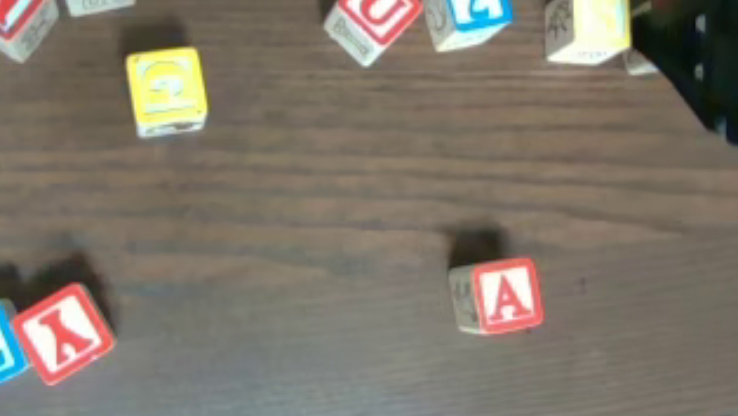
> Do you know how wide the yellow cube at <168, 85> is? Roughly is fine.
29 mm
